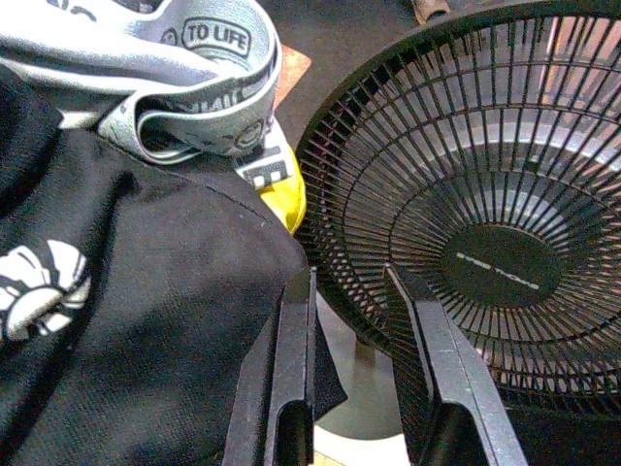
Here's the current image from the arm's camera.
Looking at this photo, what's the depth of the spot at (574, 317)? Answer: 30 centimeters
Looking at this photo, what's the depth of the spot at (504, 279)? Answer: 32 centimeters
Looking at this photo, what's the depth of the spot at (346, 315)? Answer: 38 centimeters
